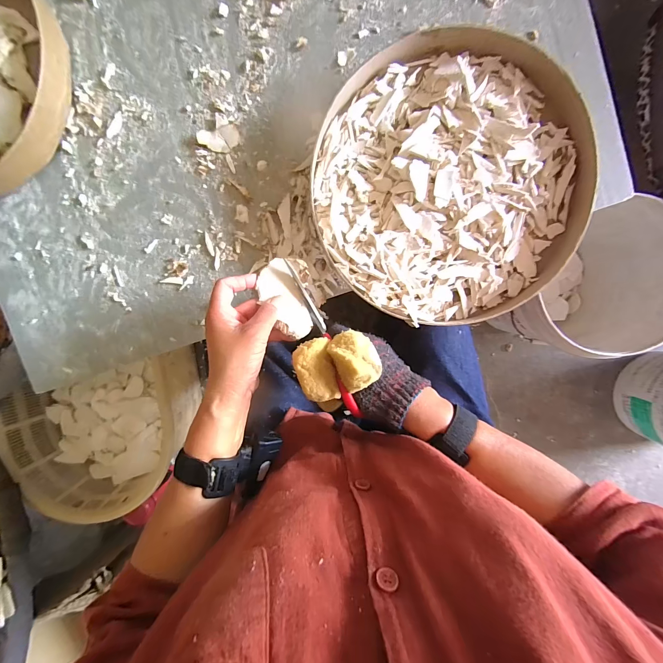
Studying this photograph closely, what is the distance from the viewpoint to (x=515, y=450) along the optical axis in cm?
27.4

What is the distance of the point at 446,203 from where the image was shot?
34.6cm

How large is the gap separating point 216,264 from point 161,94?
0.710ft

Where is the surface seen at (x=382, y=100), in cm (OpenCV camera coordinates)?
(5.7, -25.9, 34.8)

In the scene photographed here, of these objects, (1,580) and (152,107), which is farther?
(1,580)

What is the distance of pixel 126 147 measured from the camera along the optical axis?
391 millimetres

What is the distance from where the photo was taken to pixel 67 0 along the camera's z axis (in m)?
0.377

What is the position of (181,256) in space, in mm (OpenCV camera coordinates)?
(-194, -97, 399)

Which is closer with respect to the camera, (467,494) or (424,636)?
(424,636)

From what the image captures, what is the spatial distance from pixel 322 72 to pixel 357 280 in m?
0.254

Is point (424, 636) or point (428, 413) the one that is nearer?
point (424, 636)

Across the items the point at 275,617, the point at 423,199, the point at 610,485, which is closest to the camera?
the point at 275,617

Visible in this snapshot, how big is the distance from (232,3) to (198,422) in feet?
1.578

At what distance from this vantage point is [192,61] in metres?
0.376

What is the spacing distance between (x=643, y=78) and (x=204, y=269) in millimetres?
825

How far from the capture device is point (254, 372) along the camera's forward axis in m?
0.296

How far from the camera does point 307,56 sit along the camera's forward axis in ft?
1.212

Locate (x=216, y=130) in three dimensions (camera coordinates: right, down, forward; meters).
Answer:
(-0.141, -0.246, 0.379)

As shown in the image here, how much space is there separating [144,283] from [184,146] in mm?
181

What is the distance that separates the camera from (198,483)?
26.6 cm

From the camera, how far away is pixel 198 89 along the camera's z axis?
14.88 inches

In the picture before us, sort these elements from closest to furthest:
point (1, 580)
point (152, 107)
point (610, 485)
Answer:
1. point (610, 485)
2. point (152, 107)
3. point (1, 580)

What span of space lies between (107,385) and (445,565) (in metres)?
0.934
